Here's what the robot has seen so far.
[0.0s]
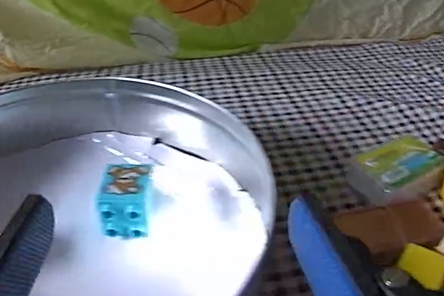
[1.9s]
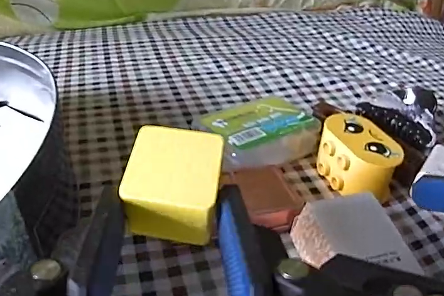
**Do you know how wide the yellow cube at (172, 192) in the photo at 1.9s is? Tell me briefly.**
About 2.9 cm.

